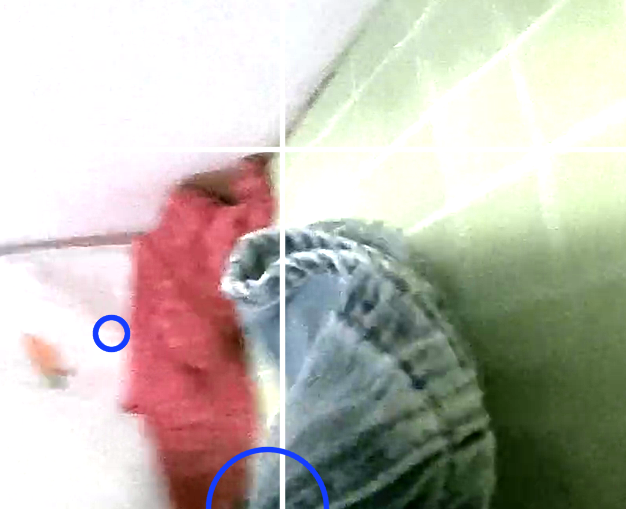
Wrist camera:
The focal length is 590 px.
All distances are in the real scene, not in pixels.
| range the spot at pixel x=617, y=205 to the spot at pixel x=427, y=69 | 10.7 cm |
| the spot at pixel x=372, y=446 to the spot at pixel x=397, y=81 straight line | 17.8 cm |
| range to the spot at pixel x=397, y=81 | 23.1 cm |
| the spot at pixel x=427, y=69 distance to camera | 20.8 cm |
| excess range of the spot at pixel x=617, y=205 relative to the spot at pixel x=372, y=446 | 3.4 cm |
